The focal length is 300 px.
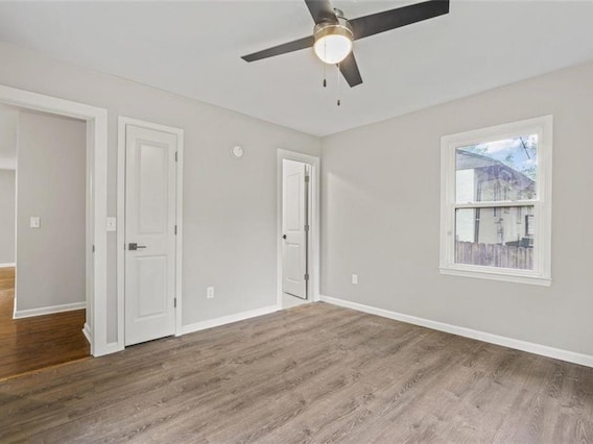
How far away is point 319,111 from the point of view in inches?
145

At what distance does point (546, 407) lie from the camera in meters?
2.01

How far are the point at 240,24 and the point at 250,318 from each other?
3163mm

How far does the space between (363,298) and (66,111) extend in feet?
12.8

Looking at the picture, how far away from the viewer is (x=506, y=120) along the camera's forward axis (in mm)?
2949

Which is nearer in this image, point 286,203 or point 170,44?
point 170,44

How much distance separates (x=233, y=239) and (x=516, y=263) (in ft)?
10.1

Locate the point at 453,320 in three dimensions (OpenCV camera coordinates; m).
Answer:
(1.76, 1.10, 3.35)

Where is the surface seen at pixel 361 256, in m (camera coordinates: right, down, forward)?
(0.92, 0.49, 4.25)

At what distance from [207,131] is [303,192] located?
181 centimetres

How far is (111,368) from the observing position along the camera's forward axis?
2579 millimetres

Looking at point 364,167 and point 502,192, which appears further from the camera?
point 364,167

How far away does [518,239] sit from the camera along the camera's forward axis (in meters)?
2.93

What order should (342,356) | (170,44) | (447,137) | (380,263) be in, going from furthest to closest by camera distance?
(380,263), (447,137), (342,356), (170,44)

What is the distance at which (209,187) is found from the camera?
3.56m

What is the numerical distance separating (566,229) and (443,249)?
1.09 metres

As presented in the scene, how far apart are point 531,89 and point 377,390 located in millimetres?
3034

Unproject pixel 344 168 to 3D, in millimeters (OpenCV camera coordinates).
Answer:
(709, -797, 4480)

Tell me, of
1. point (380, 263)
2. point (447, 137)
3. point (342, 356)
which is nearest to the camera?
point (342, 356)

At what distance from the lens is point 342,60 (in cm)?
199

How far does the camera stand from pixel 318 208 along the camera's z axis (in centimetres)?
473

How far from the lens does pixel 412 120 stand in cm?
368
